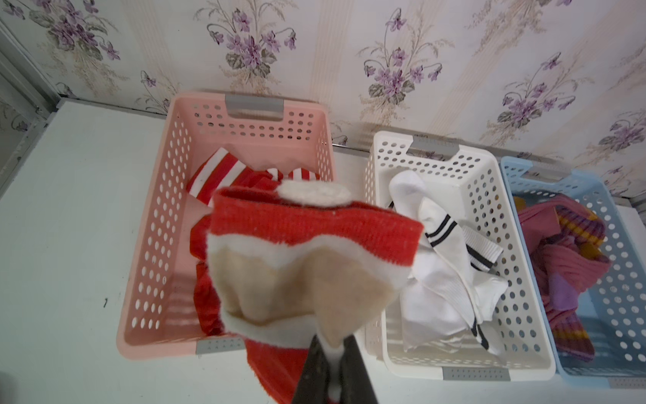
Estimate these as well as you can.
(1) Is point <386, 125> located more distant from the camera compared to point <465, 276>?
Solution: Yes
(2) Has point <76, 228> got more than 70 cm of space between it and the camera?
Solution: No
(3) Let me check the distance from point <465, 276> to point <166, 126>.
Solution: 41.7 cm
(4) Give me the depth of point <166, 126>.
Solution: 32.7 cm
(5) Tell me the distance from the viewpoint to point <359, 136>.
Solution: 47.2 cm
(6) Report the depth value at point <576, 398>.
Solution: 34.8 cm
